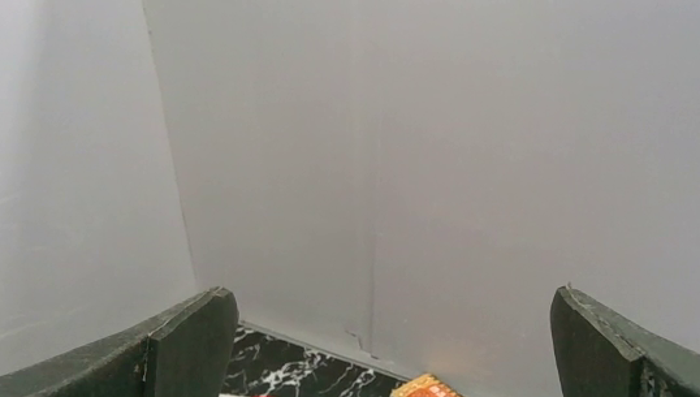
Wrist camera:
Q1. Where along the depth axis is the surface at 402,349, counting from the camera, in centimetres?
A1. Around 92.7 cm.

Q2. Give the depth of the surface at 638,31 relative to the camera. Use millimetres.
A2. Roughly 594 mm from the viewpoint.

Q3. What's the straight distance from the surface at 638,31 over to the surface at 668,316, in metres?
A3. About 0.355 m.

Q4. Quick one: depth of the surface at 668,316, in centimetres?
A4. It's about 67.0 cm away.

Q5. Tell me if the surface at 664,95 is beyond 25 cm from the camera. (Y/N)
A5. Y

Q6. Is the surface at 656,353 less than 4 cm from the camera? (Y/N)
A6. N

